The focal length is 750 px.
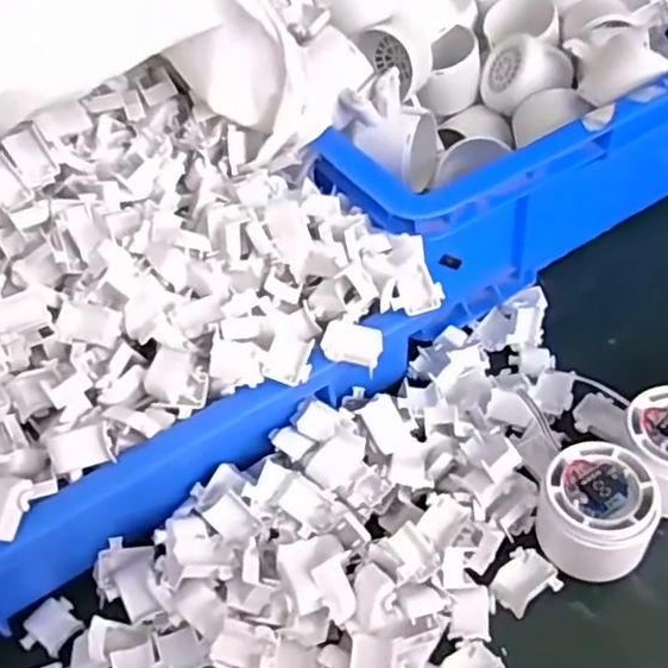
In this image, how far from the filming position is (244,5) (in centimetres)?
38.2

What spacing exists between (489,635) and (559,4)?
491 mm

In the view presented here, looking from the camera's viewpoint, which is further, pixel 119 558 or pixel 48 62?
pixel 119 558

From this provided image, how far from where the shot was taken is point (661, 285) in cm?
52.9

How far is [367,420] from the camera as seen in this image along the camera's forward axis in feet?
1.417

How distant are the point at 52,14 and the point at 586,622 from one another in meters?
0.380

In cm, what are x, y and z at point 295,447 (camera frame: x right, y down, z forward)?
(-2.2, 6.4, 41.8)

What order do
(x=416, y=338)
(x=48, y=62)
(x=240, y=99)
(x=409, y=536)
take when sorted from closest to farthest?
(x=48, y=62), (x=409, y=536), (x=240, y=99), (x=416, y=338)

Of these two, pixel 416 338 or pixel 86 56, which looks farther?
pixel 416 338

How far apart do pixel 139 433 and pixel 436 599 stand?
16.9cm

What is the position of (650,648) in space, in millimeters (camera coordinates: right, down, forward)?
(159, 157, 363)

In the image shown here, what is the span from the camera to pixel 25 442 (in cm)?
38.7

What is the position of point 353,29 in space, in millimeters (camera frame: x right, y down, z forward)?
(14, -218, 539)

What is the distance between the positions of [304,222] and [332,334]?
0.065 m

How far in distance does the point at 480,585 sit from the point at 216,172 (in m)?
0.285

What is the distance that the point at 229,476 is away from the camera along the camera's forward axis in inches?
16.30

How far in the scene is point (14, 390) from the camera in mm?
392

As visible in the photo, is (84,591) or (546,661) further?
(84,591)

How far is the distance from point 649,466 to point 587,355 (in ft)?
0.423

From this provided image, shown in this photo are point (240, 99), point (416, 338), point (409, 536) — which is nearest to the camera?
point (409, 536)

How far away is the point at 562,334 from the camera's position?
503 millimetres

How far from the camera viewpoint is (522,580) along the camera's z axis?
0.385 meters

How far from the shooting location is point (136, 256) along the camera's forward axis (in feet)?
1.411
